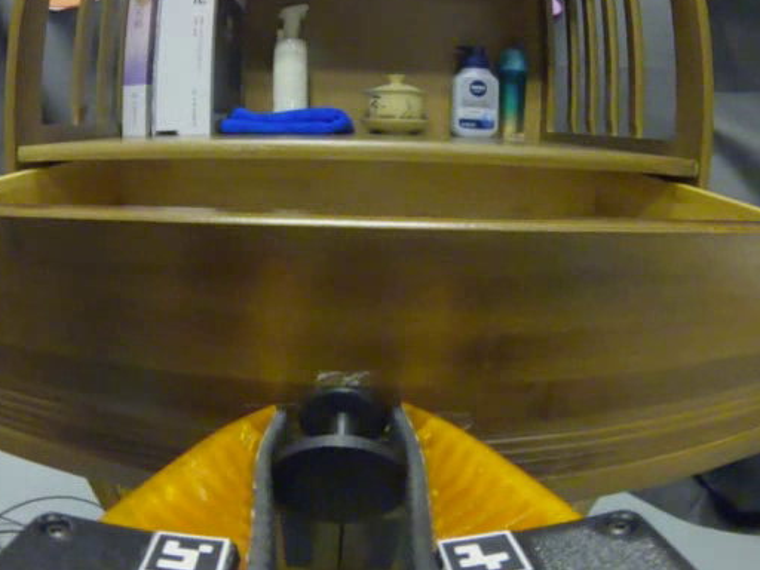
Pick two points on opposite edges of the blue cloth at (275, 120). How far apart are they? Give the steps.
Real size ≈ 13.7 cm
Opposite edges: (223, 120), (351, 122)
Apparent size = √((351 - 223)² + (122 - 120)²) = 128 px
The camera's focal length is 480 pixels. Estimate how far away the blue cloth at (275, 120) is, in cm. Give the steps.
Depth = focal length × real size / apparent size = 480 × 13.7 / 128 = 51.4 cm
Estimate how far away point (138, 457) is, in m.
0.143
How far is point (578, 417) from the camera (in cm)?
14.0
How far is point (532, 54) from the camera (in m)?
0.600
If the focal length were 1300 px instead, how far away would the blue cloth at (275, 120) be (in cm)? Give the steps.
Depth = focal length × real size / apparent size = 1300 × 13.7 / 128 = 139.1 cm
